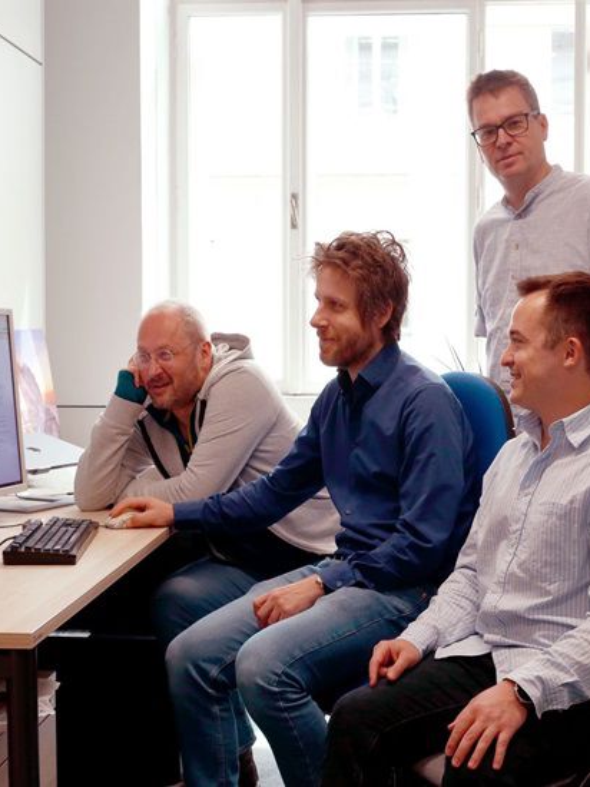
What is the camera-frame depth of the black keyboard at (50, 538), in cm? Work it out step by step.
Edge pixels: (3, 564), (98, 523)
Actual size across the line of sight: about 20.3 cm
Size in pixels = sqrt((98 - 3)^2 + (564 - 523)^2) = 103 px
Focal length: about 1120 px
Distance = focal length * actual size / size in pixels = 1120 * 20.3 / 103 = 220.7 cm
